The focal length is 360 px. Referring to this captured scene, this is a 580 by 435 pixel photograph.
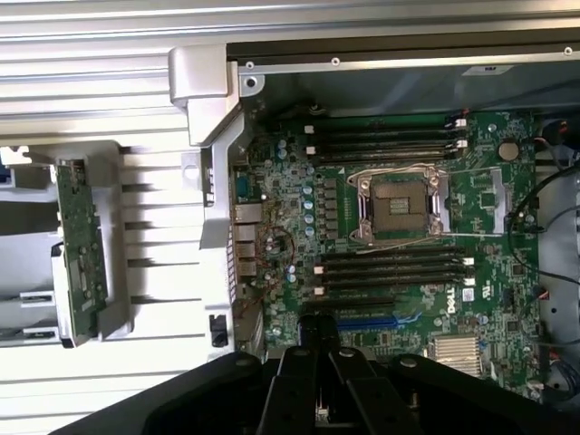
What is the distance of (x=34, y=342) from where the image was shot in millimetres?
379

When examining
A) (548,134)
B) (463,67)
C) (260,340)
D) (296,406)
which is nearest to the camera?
(296,406)

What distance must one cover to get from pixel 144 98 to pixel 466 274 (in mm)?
374

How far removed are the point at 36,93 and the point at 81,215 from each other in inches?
6.36

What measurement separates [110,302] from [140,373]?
87 millimetres

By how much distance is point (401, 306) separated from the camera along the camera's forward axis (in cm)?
36.2

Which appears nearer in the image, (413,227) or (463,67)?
(463,67)

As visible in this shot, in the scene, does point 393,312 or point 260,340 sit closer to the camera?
point 260,340

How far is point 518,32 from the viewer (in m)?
0.208

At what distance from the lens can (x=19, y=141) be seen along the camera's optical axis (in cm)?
37.5

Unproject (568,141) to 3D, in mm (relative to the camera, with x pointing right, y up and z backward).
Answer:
(271, 77, -342)

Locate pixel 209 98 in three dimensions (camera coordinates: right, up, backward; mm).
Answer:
(-47, 73, -210)

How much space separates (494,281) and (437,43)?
0.258m

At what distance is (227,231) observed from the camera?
0.713 feet

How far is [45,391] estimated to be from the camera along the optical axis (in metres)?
0.380

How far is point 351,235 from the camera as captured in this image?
35.9cm

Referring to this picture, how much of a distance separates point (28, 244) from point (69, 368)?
140mm

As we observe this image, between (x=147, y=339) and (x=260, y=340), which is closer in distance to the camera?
(x=260, y=340)

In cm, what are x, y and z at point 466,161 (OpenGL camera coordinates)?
(17.8, 6.0, -35.7)

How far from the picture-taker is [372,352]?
0.364 m

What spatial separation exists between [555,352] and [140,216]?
456mm

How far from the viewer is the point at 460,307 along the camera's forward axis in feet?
1.189

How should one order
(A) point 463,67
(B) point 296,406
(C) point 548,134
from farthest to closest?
(C) point 548,134, (A) point 463,67, (B) point 296,406
